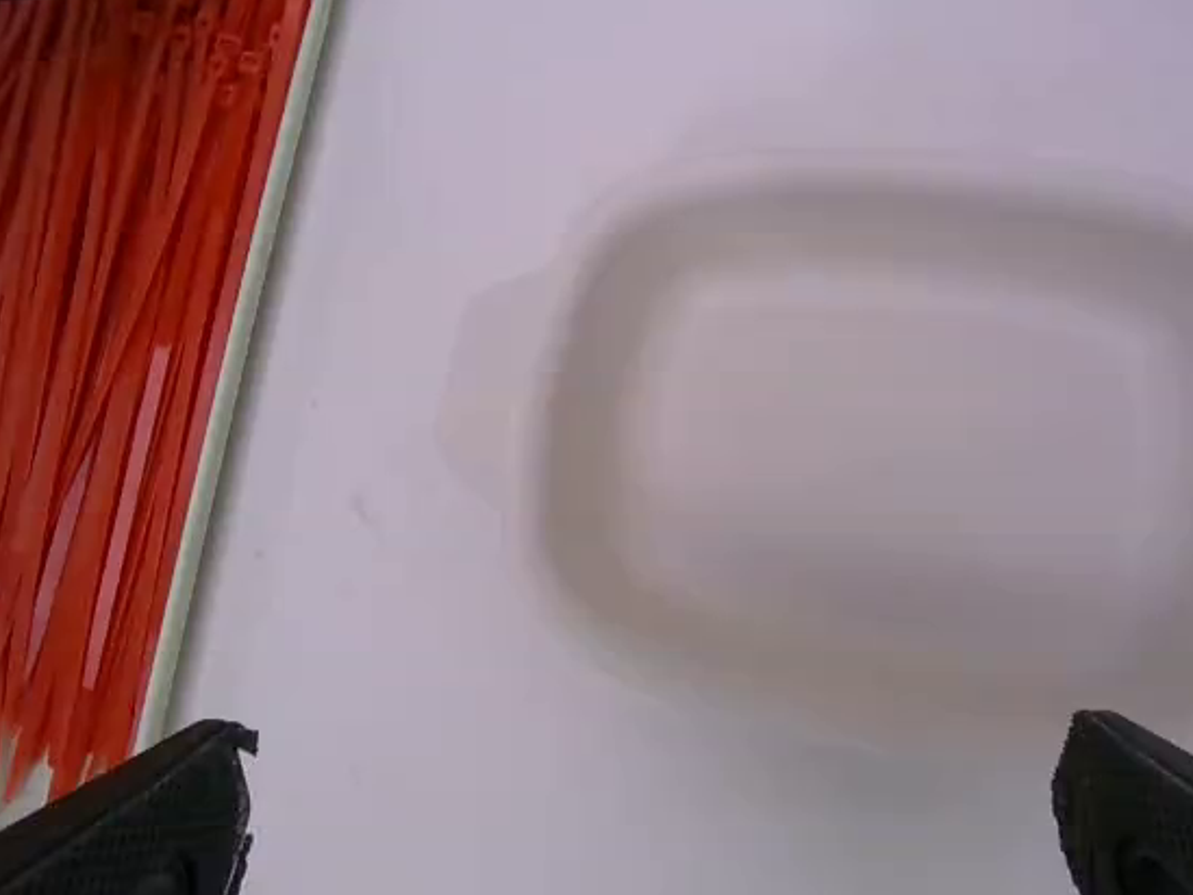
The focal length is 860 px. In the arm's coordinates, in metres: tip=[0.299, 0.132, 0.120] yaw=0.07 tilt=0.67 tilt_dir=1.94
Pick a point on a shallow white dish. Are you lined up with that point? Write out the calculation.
Shallow white dish: at (911, 444)
Going straight down, the gripper lands at: (782, 670)
Error right in the picture ≈ 0.040 m
Error up in the picture ≈ 0.063 m
Picture right, in the arm's axes = (cos(yaw), sin(yaw)) = (cos(0.07), sin(0.07)) = (0.998, 0.070)
Picture up, in the arm's axes = (-sin(yaw), cos(yaw)) = (-0.070, 0.998)
Move = error right × picture right + error up × picture up = 0.040 × (0.998, 0.070) + 0.063 × (-0.070, 0.998) = (0.036, 0.066) m
Target = tip + move = (0.299, 0.132) + (0.036, 0.066) = (0.335, 0.198) m
Length of the move = √(0.036² + 0.066²) = 0.075 m
Lined up (within 0.02 m)? 0.075 ≥ 0.02, so no
